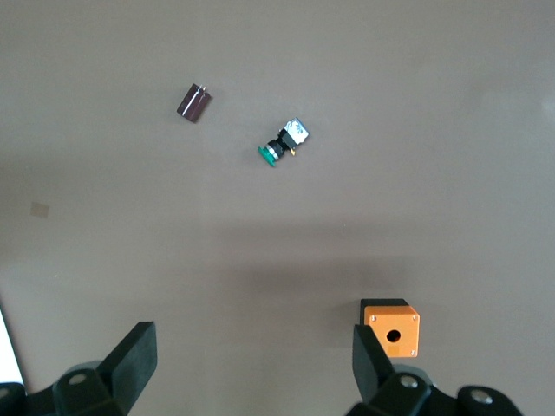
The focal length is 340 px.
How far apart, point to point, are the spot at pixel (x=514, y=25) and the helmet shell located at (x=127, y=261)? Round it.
helmet shell not visible
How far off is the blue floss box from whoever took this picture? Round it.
not in the image
